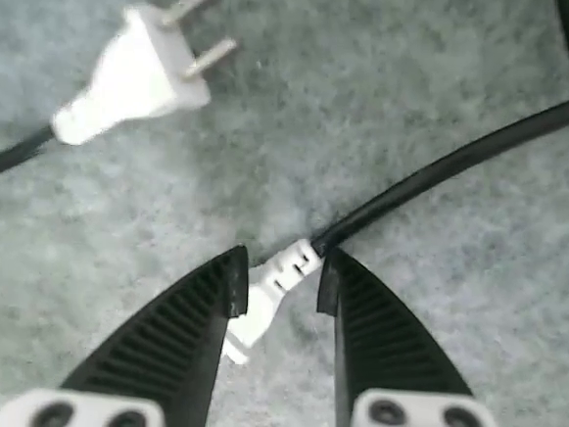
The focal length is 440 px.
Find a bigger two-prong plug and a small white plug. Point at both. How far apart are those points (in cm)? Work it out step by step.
Bigger two-prong plug: at (138, 74), depth ≈ 9.9 cm
Small white plug: at (269, 295), depth ≈ 12.5 cm
Offset in the image plane ≈ 6.2 cm
Depth offset = 12.5 - 9.9 = 2.6 cm
Straight-line distance = sqrt(offset in the image plane^2 + depth offset^2) = sqrt(6.2^2 + 2.6^2) = 6.7 cm
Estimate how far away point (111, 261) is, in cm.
13.2
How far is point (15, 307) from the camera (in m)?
0.141
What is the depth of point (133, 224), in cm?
12.7
